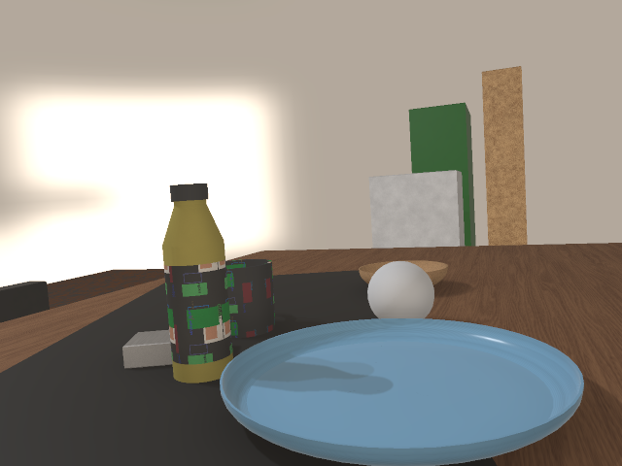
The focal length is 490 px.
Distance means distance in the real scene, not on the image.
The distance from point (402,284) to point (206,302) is 19.4 centimeters.
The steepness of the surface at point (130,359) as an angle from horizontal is 90 deg.
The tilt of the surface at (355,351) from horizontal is 0 deg.
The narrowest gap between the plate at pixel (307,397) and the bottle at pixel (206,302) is 1.9 centimeters.
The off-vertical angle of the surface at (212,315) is 0 deg.
